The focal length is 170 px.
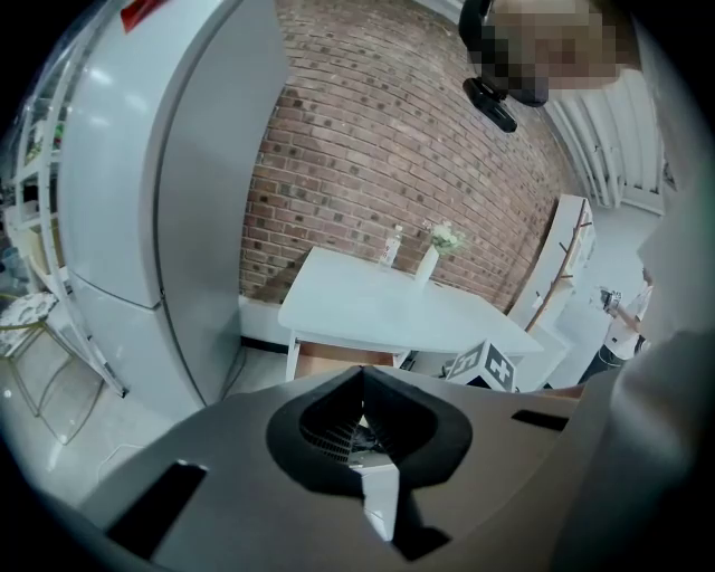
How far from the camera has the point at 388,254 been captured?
0.74 m

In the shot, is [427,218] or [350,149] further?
[427,218]

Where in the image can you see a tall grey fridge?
[168,189]

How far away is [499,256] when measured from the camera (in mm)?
1044

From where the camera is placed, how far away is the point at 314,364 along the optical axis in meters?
0.47

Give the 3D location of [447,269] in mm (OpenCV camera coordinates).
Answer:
(564, -101, 1010)

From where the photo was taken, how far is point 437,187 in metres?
0.77

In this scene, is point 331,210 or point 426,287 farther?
point 426,287

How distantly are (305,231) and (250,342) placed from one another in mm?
776

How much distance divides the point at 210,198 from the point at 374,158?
2.223 feet

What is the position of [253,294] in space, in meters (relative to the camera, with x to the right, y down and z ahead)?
(-0.596, 0.050, 0.860)

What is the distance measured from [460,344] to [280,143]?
3.390 feet

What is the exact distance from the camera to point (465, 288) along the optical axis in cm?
111.1

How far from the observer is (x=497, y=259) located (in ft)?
3.46

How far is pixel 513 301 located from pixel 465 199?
3.978 feet

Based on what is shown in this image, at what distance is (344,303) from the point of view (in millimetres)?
424

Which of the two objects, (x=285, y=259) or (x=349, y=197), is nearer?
(x=349, y=197)

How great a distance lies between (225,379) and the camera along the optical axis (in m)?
0.68
